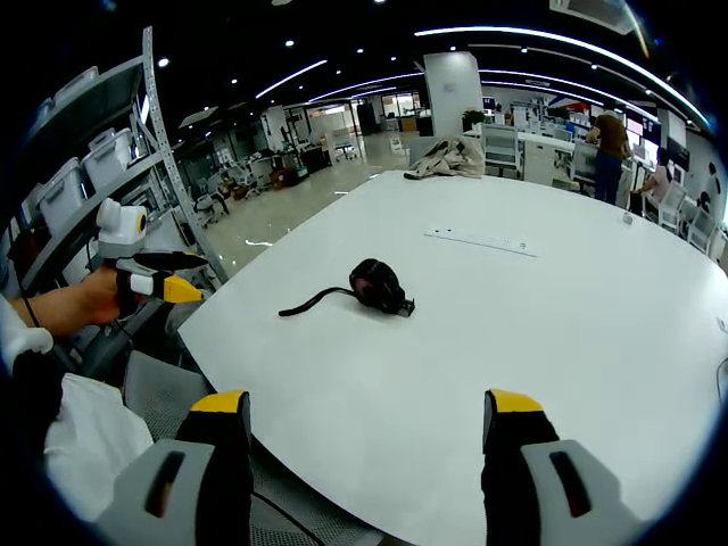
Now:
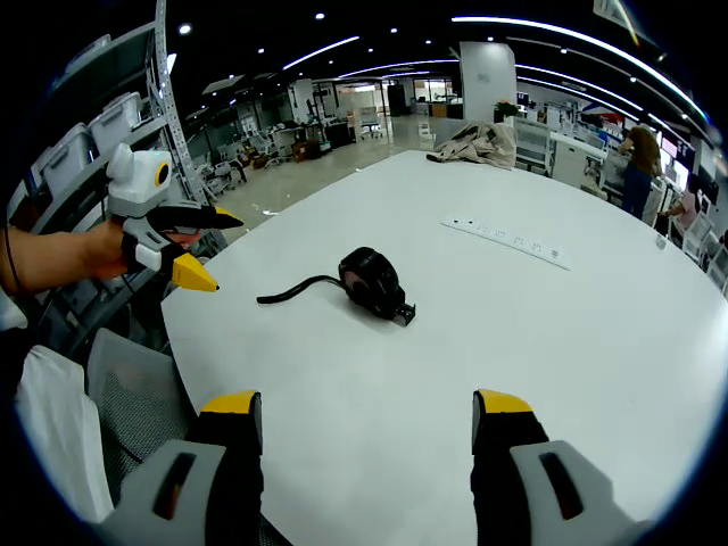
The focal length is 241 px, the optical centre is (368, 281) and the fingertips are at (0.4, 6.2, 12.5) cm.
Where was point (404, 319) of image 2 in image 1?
[406, 311]
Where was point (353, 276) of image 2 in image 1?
[362, 282]
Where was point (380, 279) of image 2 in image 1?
[385, 281]
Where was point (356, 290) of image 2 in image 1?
[366, 294]
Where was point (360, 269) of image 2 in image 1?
[368, 275]
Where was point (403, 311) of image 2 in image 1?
[404, 305]
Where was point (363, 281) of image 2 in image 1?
[371, 285]
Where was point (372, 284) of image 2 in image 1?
[379, 287]
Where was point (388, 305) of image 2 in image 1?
[392, 301]
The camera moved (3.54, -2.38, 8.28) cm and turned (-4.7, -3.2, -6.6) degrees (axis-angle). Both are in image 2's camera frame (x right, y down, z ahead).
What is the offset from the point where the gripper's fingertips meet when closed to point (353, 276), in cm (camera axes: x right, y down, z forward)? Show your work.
In image 1: (362, 282)
Lens distortion: small
Without the rotation = (362, 282) rotated by (4.7, 3.2, 6.6) degrees = (377, 262)
Disparity in x = 377 − 353 = 24 px
Pixels from centre = 377 − 368 = 9 px
Depth = (focal length × move right − pixels from centre × move ahead) ÷ disparity = (241 × 3.54 − 9 × 8.28) ÷ 24 = (853.14 − 74.52) ÷ 24 = 778.62 ÷ 24 = 32.4 cm
Right of the camera = (x − centre x) × depth ÷ focal length = (353 − 368) × 32.4 ÷ 241 = -2.0 cm
Down from the camera = (y − centre y) × depth ÷ focal length = (276 − 281) × 32.4 ÷ 241 = -0.7 cm
Offset = (right, down, depth) − fingertips = (-2.0, -0.7, 32.4) − (0.4, 6.2, 12.5) = (-2.4, -6.9, 19.9) cm
Between the fingers? no
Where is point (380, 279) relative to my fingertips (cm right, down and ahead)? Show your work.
In image 1: (385, 281)
Lens distortion: small
Without the rotation = (385, 281) rotated by (4.7, 3.2, 6.6) degrees = (400, 264)
Disparity in x = 400 − 380 = 20 px
Pixels from centre = 400 − 368 = 32 px
Depth = (focal length × move right − pixels from centre × move ahead) ÷ disparity = (241 × 3.54 − 32 × 8.28) ÷ 20 = (853.14 − 264.96) ÷ 20 = 588.18 ÷ 20 = 29.4 cm
Right of the camera = (x − centre x) × depth ÷ focal length = (380 − 368) × 29.4 ÷ 241 = 1.5 cm
Down from the camera = (y − centre y) × depth ÷ focal length = (279 − 281) × 29.4 ÷ 241 = -0.2 cm
Offset = (right, down, depth) − fingertips = (1.5, -0.2, 29.4) − (0.4, 6.2, 12.5) = (1.1, -6.4, 16.9) cm
Between the fingers? no
